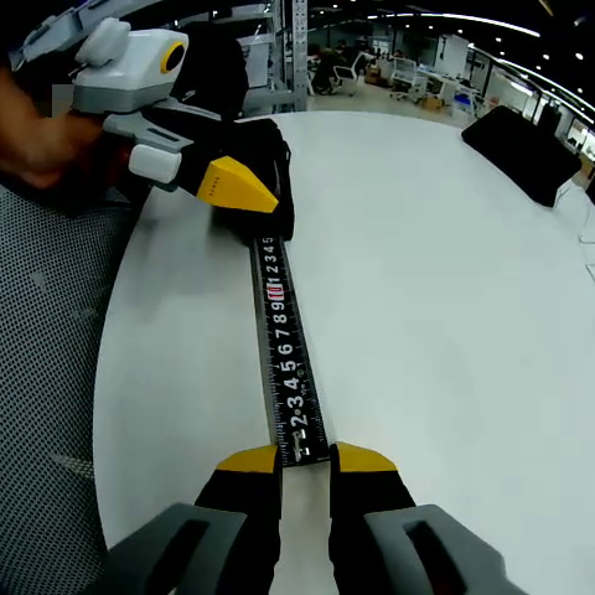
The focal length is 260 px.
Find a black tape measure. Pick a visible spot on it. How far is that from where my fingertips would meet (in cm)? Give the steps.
Where the fingertips would meet: pixel (314, 432), depth ≈ 12.5 cm
Black tape measure: pixel (291, 393), depth ≈ 12.3 cm
Ahead = object depth - fingertip depth = 12.3 - 12.5 = -0.2 cm
Right of the fingertips ≈ -1.1 cm
Down from the fingertips ≈ -2.3 cm
Total distance = √(ahead² + right² + down²) = √((-0.2)² + (-1.1)² + (-2.3)²) = 2.6 cm
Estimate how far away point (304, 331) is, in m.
0.15
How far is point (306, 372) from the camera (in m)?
0.13
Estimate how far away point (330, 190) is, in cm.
22.4
